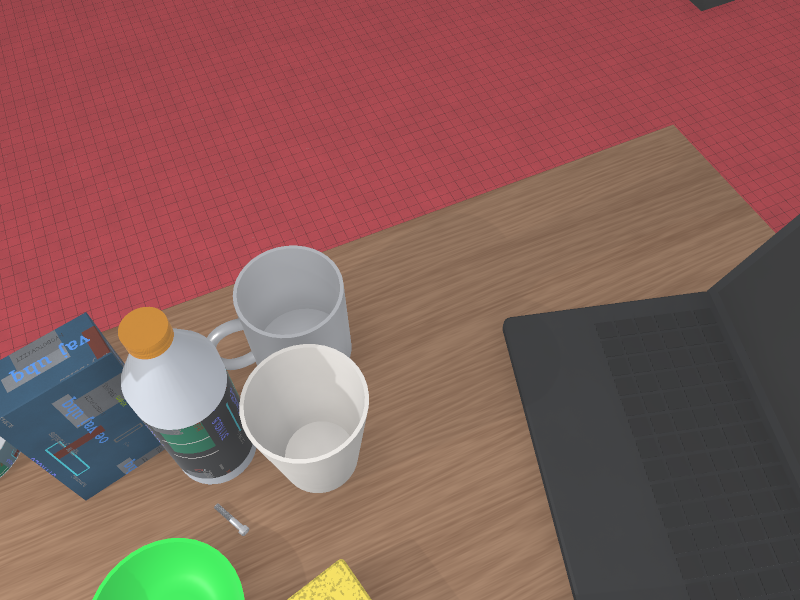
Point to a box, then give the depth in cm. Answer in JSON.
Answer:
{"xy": [73, 409], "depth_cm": 47.4}

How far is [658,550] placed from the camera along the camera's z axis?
533mm

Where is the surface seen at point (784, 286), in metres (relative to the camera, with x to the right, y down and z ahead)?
(0.322, -0.011, 0.582)

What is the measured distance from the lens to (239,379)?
0.62m

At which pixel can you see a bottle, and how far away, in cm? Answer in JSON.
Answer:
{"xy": [184, 396], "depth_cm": 45.3}

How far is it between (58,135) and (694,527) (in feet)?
6.11

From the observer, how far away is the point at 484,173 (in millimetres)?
1792

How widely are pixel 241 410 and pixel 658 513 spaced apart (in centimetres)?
33.3

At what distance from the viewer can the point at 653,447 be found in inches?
22.69

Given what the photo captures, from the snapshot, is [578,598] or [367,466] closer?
[578,598]

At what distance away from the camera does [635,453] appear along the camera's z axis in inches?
22.62

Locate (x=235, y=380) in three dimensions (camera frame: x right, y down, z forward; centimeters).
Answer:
(-14.8, 7.2, 62.5)

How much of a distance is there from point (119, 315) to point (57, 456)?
1138 millimetres

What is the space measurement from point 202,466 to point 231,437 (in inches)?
1.43

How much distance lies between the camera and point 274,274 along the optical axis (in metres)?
0.60

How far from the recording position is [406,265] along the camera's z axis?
0.69m

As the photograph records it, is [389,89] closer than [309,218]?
No

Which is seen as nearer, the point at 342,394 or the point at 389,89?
the point at 342,394

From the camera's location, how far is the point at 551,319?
0.64 m
